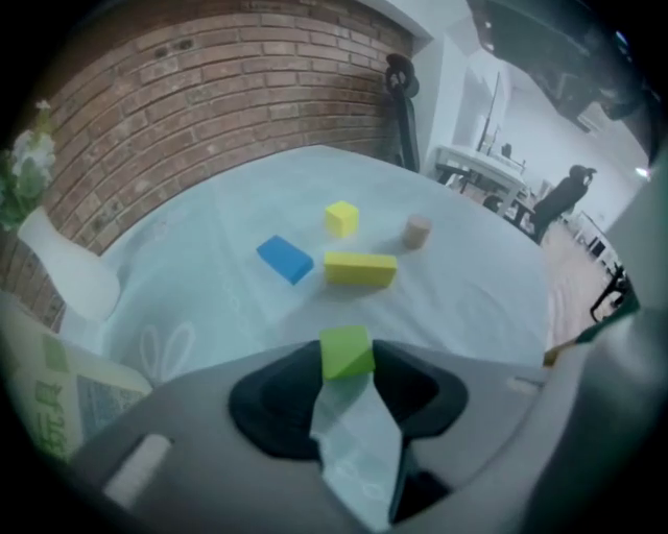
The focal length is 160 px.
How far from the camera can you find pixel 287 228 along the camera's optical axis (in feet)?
0.692

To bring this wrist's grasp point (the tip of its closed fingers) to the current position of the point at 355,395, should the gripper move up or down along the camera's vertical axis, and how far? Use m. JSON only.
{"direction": "down", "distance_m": 0.046}

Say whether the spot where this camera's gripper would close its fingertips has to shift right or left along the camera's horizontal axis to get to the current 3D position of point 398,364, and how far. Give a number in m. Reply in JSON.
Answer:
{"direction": "right", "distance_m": 0.020}

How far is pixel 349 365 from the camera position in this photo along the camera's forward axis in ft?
0.292

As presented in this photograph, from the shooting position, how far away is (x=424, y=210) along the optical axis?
24.5cm

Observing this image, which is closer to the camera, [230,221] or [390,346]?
[390,346]

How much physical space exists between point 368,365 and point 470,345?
106 millimetres

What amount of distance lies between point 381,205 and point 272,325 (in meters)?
0.231

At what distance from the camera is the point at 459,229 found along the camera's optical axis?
0.216 meters

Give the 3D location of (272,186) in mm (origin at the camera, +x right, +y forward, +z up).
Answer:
(-147, 303, 170)

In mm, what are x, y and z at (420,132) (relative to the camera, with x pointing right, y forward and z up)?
(479, 735, 808)

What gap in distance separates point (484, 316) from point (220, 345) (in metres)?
0.263

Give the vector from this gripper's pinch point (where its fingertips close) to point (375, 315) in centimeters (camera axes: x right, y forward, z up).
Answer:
(2.2, 2.6, 0.8)

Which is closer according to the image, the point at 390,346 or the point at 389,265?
the point at 390,346

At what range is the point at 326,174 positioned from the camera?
33.4cm

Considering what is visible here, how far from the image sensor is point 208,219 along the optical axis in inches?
9.33

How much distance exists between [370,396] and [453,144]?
1.611 m

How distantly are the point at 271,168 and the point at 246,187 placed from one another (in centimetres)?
11.9

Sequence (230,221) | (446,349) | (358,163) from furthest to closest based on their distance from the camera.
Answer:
(358,163), (230,221), (446,349)

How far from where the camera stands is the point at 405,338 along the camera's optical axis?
0.122 meters

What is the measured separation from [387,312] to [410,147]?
64.4 centimetres

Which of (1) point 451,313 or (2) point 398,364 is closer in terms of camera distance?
(2) point 398,364

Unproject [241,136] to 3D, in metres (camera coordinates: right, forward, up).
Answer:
(-0.330, 0.383, 0.428)

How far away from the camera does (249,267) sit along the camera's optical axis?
169 millimetres

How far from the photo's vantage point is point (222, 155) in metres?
0.384

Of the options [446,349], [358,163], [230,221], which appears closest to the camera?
[446,349]

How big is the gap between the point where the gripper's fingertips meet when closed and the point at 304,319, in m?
0.047
